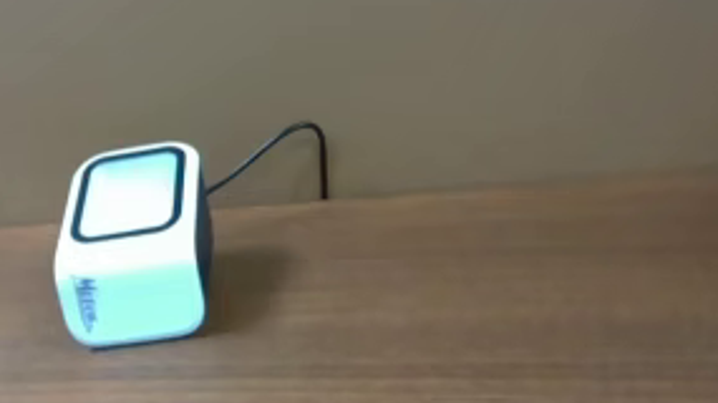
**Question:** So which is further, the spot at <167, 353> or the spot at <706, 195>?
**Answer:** the spot at <706, 195>

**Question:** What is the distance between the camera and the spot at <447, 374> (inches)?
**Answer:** 16.7 inches

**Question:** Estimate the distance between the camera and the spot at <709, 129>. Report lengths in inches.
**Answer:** 23.5 inches

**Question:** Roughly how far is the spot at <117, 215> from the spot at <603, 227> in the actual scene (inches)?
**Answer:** 12.2 inches

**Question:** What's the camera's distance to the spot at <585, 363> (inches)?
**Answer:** 16.6 inches

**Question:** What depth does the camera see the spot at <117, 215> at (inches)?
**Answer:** 19.5 inches

